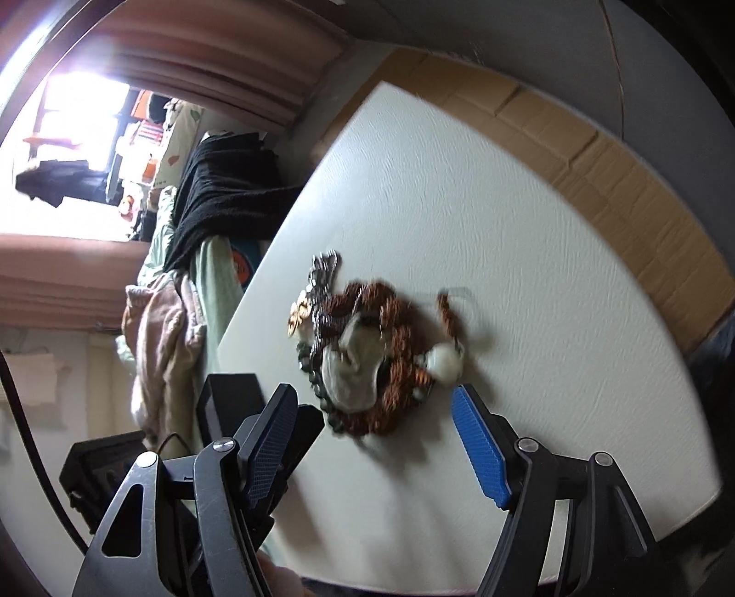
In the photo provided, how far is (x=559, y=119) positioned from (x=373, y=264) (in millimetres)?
647

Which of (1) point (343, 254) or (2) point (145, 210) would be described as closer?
(1) point (343, 254)

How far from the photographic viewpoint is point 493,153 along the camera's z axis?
12.5cm

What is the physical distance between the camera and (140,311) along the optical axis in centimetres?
62.1

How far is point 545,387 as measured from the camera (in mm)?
107

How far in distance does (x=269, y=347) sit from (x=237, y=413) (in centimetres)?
7.9

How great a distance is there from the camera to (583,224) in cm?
9.4

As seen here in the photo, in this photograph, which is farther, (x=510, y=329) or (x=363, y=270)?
(x=363, y=270)

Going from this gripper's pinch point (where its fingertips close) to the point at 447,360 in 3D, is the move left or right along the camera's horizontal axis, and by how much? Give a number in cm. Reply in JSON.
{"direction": "right", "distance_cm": 3.5}

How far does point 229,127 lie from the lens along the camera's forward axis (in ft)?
3.726

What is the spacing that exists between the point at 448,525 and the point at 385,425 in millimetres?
76

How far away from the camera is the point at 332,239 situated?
0.221m

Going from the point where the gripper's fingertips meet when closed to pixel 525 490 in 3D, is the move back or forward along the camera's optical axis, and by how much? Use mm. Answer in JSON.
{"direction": "back", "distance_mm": 74}

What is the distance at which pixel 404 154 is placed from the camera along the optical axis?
170 mm

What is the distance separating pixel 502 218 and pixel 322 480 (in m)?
0.237

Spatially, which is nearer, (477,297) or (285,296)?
(477,297)

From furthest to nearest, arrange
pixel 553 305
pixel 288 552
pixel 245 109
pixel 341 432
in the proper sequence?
pixel 245 109, pixel 288 552, pixel 341 432, pixel 553 305

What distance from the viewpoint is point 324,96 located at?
1.100 meters

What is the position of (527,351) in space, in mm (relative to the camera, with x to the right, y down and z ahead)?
(71, 16, 115)

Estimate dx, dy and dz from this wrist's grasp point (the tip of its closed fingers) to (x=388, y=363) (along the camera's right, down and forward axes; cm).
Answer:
(0.8, -1.0, 2.7)

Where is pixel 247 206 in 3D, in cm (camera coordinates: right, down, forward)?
(-34.4, -30.6, 69.4)

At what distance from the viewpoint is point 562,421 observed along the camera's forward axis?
0.099 m

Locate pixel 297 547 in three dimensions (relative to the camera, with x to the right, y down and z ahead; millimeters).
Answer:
(-85, 267, 239)

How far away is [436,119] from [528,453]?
0.189m

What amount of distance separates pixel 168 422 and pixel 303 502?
569mm

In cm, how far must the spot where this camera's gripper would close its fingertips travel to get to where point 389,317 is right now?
4.4

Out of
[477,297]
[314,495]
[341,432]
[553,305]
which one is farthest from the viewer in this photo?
[314,495]
